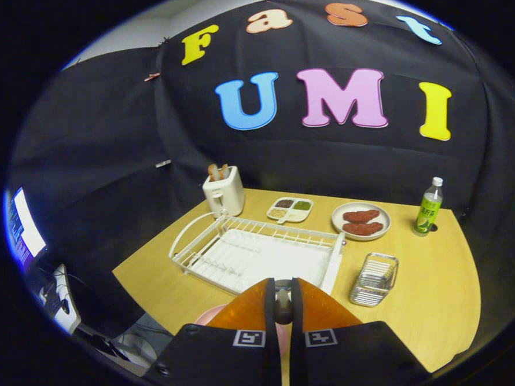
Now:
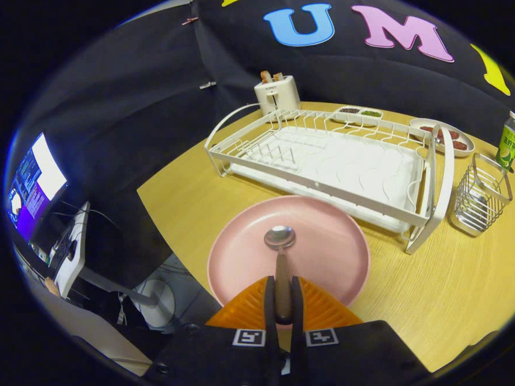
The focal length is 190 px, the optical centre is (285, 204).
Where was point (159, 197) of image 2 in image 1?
[136, 283]
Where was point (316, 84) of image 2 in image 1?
[259, 171]
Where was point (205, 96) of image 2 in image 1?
[162, 175]
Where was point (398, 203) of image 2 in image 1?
hidden
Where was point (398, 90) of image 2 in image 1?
[329, 173]
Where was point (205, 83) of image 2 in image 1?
[160, 161]
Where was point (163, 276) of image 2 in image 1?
[139, 333]
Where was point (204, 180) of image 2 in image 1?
[171, 274]
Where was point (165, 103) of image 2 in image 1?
[128, 180]
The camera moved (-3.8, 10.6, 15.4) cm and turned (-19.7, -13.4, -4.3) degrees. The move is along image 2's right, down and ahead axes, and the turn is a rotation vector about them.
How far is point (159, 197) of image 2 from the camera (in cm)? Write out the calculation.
In image 1: (136, 283)
Lens distortion: too large to triangulate
Depth ≈ 42.2 cm
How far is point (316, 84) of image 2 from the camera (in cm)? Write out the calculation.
In image 1: (259, 171)
Lens distortion: too large to triangulate
Depth ≈ 66.4 cm
